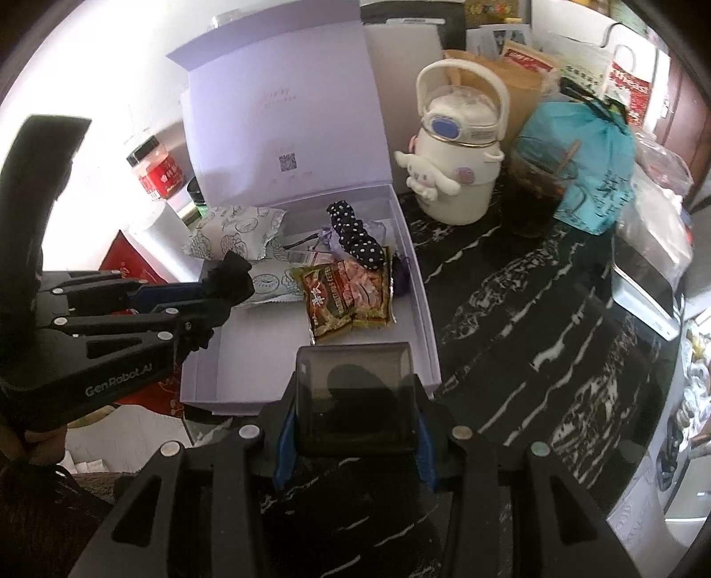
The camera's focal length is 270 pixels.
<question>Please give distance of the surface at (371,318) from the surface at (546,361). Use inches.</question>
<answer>6.3</answer>
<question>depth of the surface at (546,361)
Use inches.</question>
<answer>7.5</answer>
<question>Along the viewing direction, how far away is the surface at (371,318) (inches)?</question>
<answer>8.1</answer>
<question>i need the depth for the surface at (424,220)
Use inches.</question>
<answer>10.8</answer>
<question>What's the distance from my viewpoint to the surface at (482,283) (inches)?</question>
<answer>9.1</answer>
